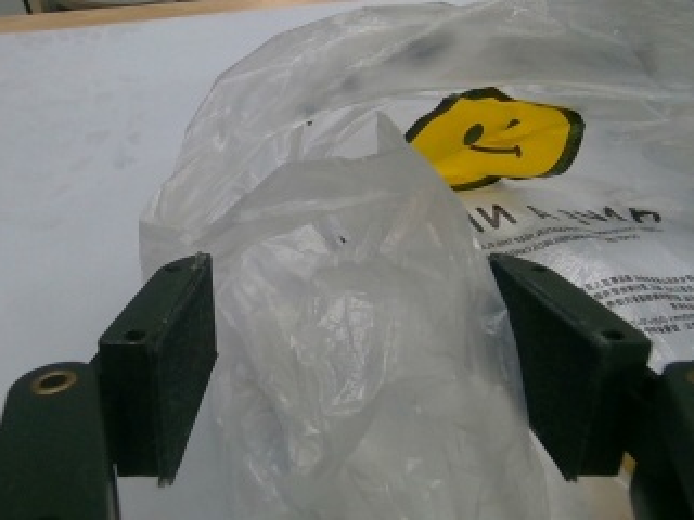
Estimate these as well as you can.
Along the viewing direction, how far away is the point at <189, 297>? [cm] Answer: 8 centimetres
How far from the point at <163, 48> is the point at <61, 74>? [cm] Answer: 8 centimetres
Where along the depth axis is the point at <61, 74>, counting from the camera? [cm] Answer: 30 centimetres
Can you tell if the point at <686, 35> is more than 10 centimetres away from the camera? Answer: Yes
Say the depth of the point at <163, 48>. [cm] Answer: 34 centimetres
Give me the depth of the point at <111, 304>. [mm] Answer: 185 millimetres
